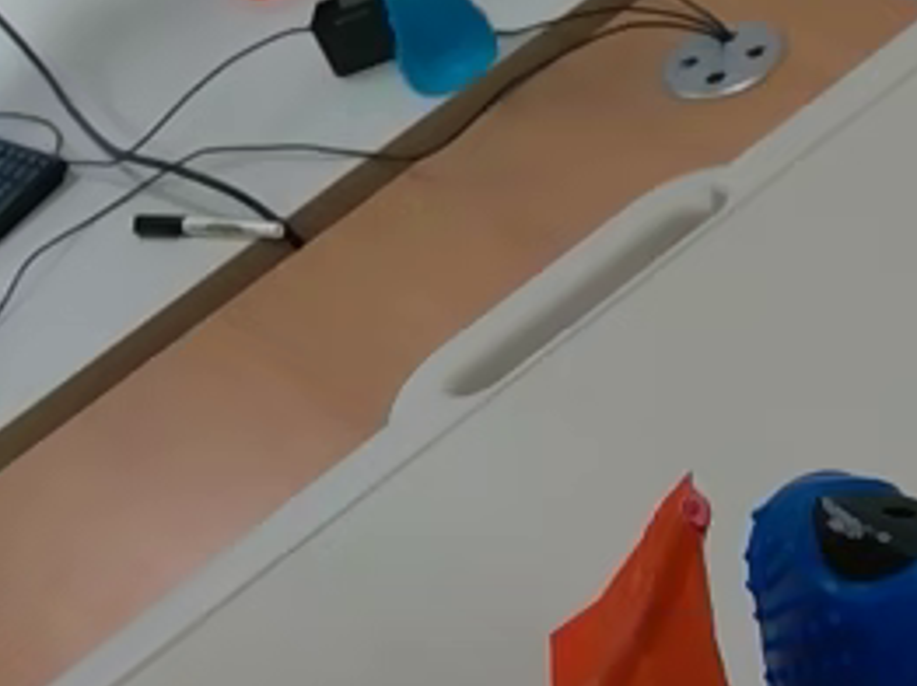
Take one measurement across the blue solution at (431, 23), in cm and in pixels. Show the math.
True span: about 5.7 cm
Opposite edges: (395, 42), (474, 3)
Span in pixels = sqrt((474 - 395)^2 + (42 - 3)^2) = 88 px
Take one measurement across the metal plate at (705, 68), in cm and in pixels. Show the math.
True span: about 7.2 cm
Opposite edges: (668, 77), (786, 46)
Span in pixels = sqrt((786 - 668)^2 + (77 - 46)^2) = 122 px
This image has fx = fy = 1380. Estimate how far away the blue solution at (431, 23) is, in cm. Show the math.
Distance from the camera = focal length * true span / span in pixels = 1380 * 5.7 / 88 = 89.4 cm
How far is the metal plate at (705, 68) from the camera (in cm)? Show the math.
Distance from the camera = focal length * true span / span in pixels = 1380 * 7.2 / 122 = 81.4 cm
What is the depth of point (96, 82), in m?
1.123
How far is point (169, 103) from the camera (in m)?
1.048
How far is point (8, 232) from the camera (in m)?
1.008
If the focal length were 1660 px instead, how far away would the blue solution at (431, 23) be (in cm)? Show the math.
Distance from the camera = focal length * true span / span in pixels = 1660 * 5.7 / 88 = 107.5 cm
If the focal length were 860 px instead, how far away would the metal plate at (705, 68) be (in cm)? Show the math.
Distance from the camera = focal length * true span / span in pixels = 860 * 7.2 / 122 = 50.8 cm
